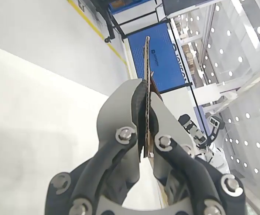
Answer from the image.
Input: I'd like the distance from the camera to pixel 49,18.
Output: 1.50 meters or so.
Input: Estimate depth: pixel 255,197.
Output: It's 5.80 meters away.
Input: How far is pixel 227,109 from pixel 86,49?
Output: Around 6.46 meters.
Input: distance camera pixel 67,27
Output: 1.74 meters or so.
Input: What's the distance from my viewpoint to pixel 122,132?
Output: The camera is 0.09 meters from pixel 122,132.
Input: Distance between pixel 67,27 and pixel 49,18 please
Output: My estimate is 0.25 meters.
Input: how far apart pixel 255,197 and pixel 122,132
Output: Looks like 7.85 meters.
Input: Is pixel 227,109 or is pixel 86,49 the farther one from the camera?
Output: Pixel 227,109 is the more distant one.
